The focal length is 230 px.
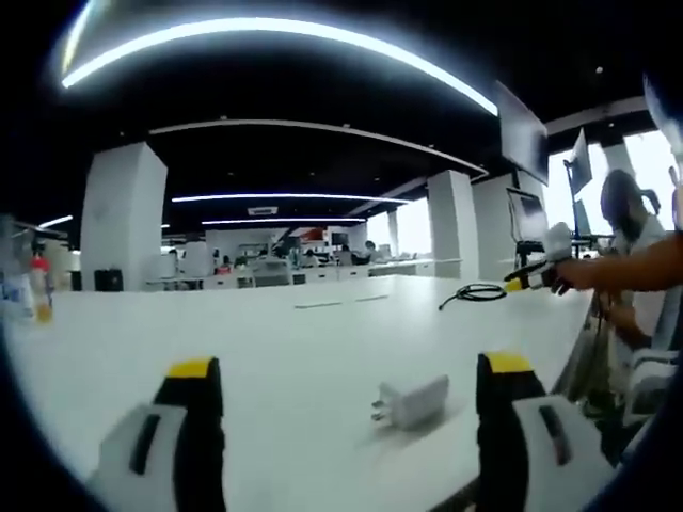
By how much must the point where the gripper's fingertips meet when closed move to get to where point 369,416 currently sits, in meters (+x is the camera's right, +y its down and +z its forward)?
(0.023, 0.084, 0.026)

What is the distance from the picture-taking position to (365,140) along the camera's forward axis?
3280mm

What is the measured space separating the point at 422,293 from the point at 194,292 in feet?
3.390

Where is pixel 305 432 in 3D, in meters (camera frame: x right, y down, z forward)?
(-0.031, 0.138, 0.131)

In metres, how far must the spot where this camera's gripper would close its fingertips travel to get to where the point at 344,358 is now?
0.176

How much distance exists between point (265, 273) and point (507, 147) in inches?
87.62

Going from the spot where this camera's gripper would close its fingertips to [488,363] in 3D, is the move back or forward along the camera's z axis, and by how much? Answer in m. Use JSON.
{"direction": "back", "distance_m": 0.043}

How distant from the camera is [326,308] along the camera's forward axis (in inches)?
23.34

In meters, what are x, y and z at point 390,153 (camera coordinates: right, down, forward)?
(0.798, -1.824, 3.694)

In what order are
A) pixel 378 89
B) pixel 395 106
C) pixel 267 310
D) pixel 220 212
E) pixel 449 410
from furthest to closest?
pixel 220 212
pixel 395 106
pixel 378 89
pixel 267 310
pixel 449 410

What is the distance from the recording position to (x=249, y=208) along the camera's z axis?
210.97 inches

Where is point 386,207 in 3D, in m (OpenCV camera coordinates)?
(1.118, -1.280, 5.945)

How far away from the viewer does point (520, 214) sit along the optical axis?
726mm

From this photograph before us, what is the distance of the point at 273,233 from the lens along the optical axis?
5705mm

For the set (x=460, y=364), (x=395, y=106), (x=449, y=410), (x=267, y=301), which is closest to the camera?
(x=449, y=410)

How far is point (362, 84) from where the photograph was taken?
202.3 centimetres

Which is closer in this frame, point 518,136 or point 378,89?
point 518,136

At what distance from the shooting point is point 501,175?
415.7cm

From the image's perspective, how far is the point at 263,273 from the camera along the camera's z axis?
220.0 cm

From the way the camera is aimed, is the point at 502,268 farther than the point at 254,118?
Yes

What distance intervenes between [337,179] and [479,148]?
304.6 centimetres

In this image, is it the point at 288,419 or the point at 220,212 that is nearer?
the point at 288,419

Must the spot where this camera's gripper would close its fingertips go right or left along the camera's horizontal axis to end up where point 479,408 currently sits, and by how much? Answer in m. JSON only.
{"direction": "right", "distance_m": 0.058}

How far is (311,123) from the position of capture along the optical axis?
2.601m

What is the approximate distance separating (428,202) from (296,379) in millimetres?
5740

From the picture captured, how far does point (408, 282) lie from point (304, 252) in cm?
524.9

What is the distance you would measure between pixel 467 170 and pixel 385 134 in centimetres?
245.6
